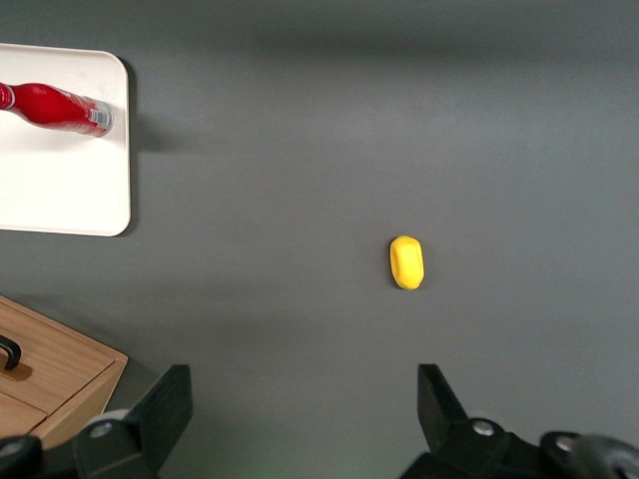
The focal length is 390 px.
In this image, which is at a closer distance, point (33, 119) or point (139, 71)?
point (33, 119)

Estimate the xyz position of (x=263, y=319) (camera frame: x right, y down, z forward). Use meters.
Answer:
(-0.098, 0.128, 0.614)

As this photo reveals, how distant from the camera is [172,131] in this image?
56.7 cm

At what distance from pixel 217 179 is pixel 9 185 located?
31.6 centimetres

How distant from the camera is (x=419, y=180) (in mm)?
581

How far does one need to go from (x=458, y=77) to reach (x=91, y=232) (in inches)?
23.57

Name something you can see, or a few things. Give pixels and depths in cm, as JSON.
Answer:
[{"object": "bottle", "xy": [56, 108], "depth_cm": 44.5}, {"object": "tray", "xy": [60, 180], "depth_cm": 57.6}]

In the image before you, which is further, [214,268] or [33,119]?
[214,268]

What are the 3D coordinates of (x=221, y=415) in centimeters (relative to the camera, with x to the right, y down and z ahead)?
(-17.3, 29.5, 64.1)

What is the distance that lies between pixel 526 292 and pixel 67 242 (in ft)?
2.385

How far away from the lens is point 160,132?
1.860ft

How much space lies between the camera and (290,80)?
0.556 metres

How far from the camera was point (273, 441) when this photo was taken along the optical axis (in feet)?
2.133

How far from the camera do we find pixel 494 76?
55.7 centimetres

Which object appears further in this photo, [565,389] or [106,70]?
[565,389]

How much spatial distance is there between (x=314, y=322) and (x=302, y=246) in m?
0.125

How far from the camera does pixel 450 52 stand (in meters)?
0.551

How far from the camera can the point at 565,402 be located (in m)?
0.643
